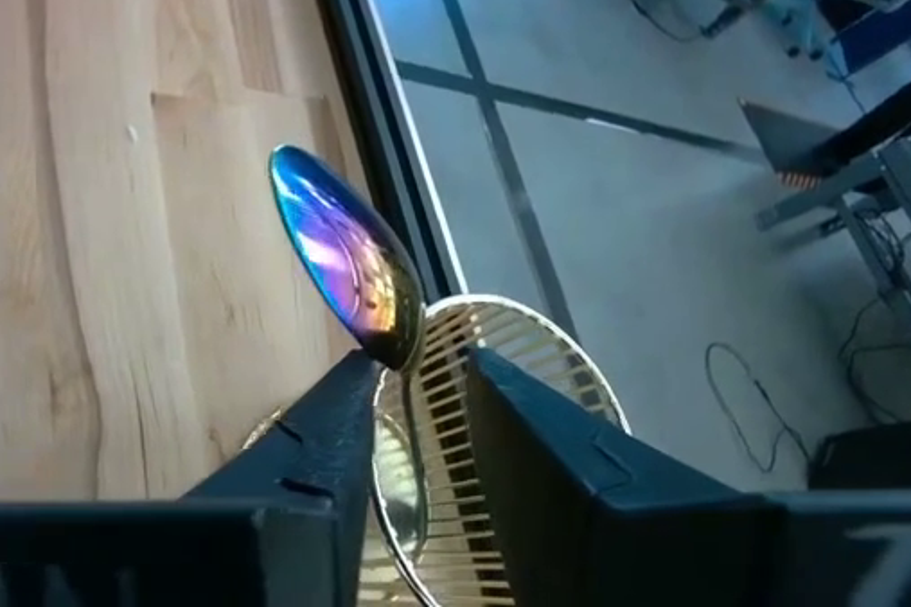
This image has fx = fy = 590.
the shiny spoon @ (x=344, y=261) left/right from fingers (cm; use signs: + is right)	-1.7
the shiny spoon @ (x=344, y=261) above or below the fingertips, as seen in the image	above
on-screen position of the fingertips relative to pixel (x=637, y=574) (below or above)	above
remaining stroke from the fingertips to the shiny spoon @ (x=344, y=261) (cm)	0.6
